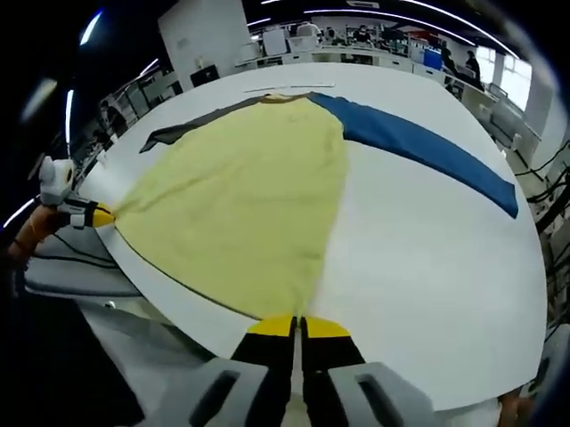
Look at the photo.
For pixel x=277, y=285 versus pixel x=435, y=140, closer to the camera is pixel x=277, y=285.
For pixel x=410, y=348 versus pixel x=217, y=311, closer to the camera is pixel x=410, y=348.
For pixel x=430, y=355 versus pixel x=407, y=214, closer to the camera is pixel x=430, y=355.
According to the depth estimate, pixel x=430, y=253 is 13.1 centimeters from the camera.
